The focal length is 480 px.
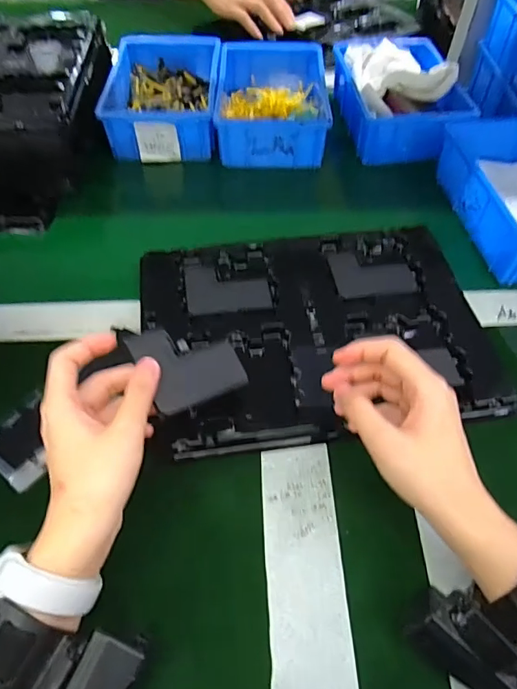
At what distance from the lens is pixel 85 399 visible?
32.7 cm

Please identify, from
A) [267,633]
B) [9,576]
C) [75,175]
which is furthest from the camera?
[75,175]

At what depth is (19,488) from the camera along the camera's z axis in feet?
1.17

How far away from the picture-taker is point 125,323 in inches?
17.53

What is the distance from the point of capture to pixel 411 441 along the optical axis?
28.4 cm

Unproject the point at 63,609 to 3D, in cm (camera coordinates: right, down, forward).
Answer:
(-10.8, 14.6, 26.3)

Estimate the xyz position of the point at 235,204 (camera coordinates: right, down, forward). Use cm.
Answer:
(-3.1, -19.0, 64.9)

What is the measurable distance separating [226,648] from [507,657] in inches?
6.26

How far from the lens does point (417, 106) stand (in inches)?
24.84

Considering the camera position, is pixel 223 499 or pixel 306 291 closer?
pixel 223 499

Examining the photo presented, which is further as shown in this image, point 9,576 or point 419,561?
point 419,561

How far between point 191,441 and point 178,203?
1.294 ft

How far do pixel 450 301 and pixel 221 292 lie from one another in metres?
0.21

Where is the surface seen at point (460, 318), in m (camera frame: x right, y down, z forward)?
(0.183, -0.023, 0.433)

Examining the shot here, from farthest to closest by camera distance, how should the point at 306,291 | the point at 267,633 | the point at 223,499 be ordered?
the point at 306,291, the point at 223,499, the point at 267,633

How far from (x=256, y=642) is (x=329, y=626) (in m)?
0.05

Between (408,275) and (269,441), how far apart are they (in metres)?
0.22

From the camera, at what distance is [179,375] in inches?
13.71

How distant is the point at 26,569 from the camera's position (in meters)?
0.26

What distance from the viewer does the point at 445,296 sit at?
446 mm

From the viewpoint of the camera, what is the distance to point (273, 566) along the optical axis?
323 mm

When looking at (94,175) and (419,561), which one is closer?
(419,561)

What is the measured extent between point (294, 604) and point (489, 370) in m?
0.24
